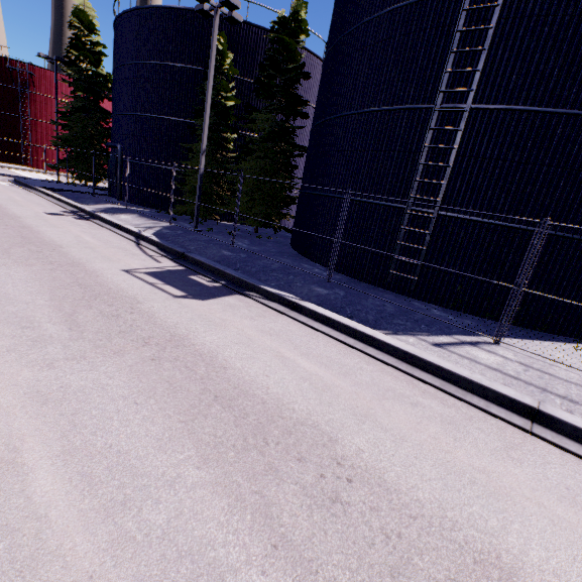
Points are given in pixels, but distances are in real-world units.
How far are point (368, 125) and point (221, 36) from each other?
1246 cm

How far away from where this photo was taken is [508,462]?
13.7 feet

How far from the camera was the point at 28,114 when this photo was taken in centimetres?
4022

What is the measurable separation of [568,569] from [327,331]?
478 cm

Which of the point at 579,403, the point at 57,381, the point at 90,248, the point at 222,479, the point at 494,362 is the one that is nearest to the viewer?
the point at 222,479

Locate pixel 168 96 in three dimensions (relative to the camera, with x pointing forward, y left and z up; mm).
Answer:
(20943, 7957, 12666)

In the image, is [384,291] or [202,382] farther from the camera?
[384,291]

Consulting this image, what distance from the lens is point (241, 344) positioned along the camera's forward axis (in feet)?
19.4

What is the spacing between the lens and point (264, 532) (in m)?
2.73

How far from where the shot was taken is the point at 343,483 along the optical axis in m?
3.37

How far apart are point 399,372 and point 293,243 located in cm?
1204

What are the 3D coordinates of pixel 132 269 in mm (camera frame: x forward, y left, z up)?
(8973, 4443, 590)

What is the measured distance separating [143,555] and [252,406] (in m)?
2.02

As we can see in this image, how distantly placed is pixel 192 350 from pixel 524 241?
9.94 metres

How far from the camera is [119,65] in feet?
73.9

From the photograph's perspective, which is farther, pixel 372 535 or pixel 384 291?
pixel 384 291

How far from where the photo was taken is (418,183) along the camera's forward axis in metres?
10.5

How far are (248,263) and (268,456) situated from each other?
9.13 metres

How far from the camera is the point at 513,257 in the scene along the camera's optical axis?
9.90 meters

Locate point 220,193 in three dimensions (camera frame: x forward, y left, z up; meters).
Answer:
(20.44, 4.49, 6.20)

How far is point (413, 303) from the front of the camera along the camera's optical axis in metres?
10.7

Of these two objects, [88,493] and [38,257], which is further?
[38,257]

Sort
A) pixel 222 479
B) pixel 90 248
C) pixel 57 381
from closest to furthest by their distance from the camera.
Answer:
1. pixel 222 479
2. pixel 57 381
3. pixel 90 248
